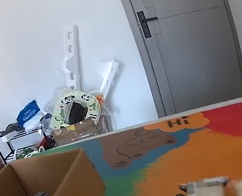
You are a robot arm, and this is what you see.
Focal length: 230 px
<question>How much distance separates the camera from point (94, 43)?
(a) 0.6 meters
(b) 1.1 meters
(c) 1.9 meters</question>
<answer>(c)</answer>
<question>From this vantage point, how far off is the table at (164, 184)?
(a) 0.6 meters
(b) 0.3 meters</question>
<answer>(b)</answer>
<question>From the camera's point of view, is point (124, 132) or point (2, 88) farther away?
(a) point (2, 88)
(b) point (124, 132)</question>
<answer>(a)</answer>
